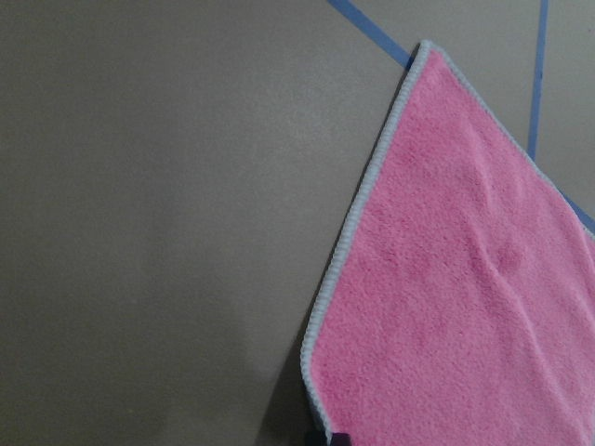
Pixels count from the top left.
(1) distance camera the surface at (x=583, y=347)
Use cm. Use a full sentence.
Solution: The z-distance from the camera to the surface at (x=583, y=347) is 29.2 centimeters.
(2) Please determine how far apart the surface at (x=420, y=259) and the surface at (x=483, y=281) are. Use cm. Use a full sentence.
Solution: The distance of the surface at (x=420, y=259) from the surface at (x=483, y=281) is about 5.0 centimeters.
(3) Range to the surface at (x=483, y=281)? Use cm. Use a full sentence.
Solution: The surface at (x=483, y=281) has a depth from the camera of 24.0 centimeters.
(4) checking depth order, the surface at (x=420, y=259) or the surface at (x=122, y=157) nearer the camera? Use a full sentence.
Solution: From the camera's viewpoint, the closer of the surface at (x=420, y=259) and the surface at (x=122, y=157) is the surface at (x=122, y=157).
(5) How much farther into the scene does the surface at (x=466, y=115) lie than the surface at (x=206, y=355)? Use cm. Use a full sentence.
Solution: Relative to the camera, the surface at (x=466, y=115) is deeper than the surface at (x=206, y=355) by 10.4 centimeters.
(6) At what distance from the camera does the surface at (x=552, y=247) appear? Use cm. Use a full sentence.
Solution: The surface at (x=552, y=247) appears at a camera distance of 29.0 centimeters.
